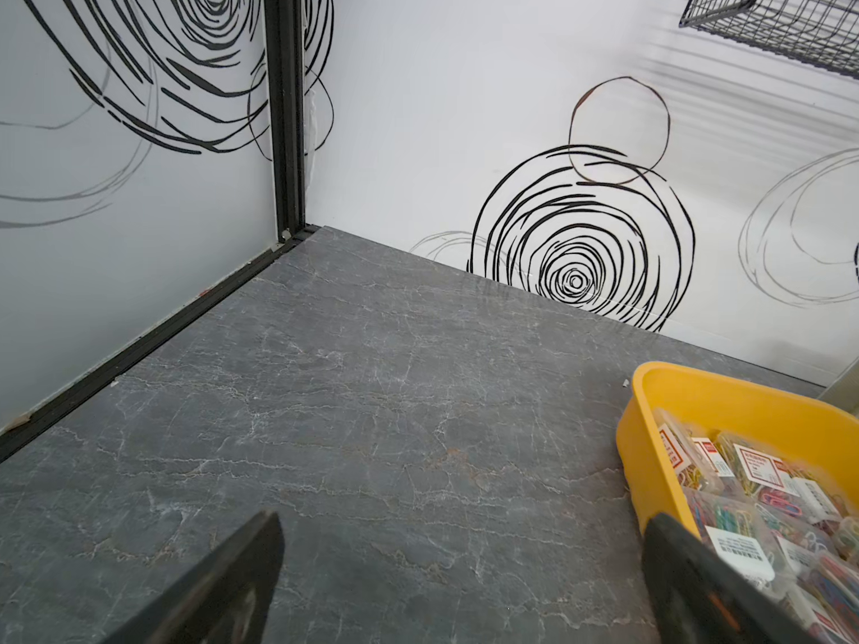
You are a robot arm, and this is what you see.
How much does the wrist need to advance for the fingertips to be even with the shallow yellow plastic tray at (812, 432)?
Approximately 8.1 inches.
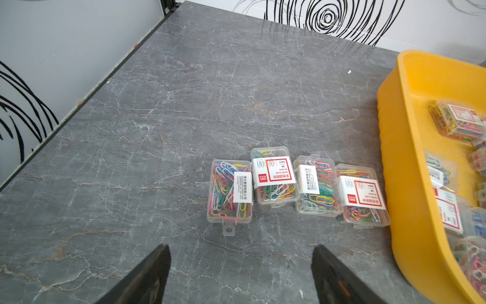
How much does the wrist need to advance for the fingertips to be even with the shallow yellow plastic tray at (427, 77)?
Approximately 10.1 inches.
